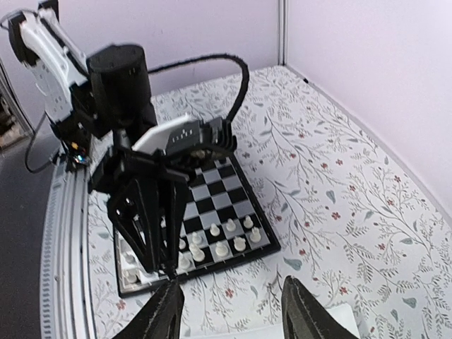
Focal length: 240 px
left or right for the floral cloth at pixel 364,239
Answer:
right
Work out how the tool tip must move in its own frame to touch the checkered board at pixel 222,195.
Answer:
left by 0.009 m, down by 0.152 m and forward by 0.322 m
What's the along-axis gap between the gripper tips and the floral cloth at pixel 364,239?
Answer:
0.218 m
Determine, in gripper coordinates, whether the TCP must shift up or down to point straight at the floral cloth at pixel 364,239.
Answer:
down
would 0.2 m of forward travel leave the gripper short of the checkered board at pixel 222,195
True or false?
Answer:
true
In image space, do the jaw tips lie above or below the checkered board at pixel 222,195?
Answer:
below
